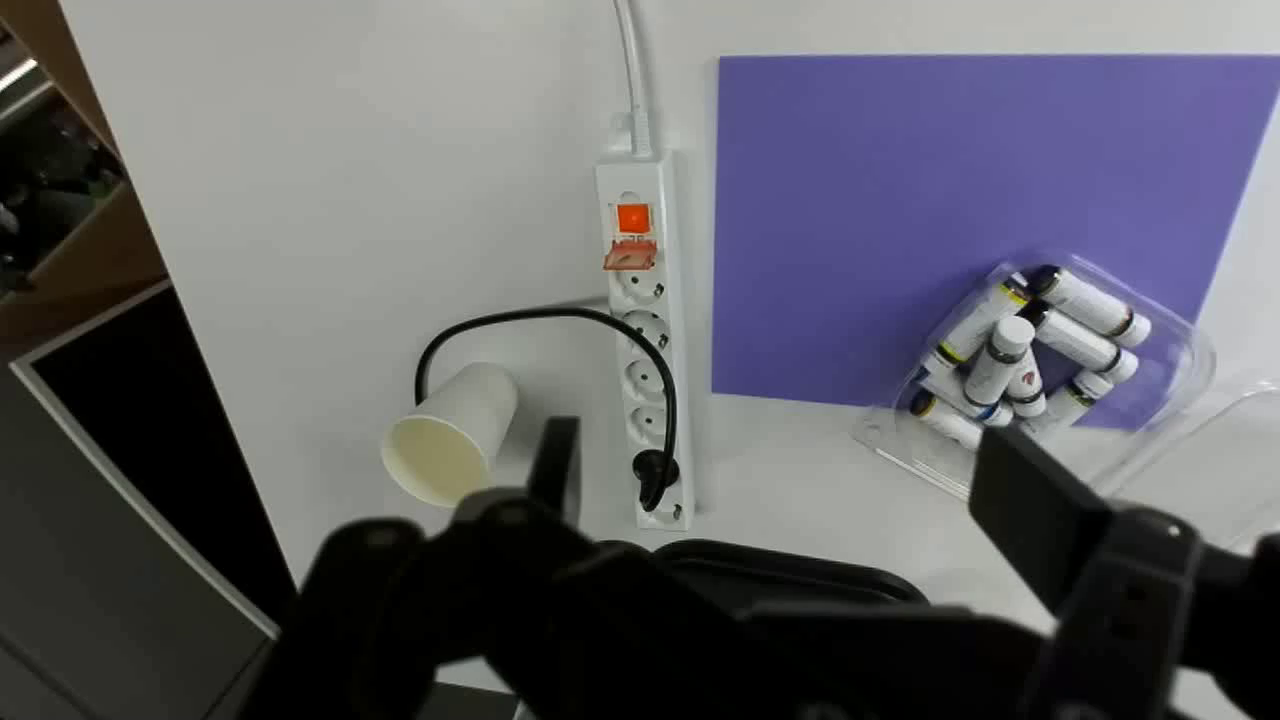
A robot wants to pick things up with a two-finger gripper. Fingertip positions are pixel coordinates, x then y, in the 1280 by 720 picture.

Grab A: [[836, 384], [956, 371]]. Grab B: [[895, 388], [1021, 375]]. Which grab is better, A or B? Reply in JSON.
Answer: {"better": "B", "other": "finger_hits_object"}

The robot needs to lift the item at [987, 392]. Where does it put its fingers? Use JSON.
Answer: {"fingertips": [[887, 360], [1016, 383]]}

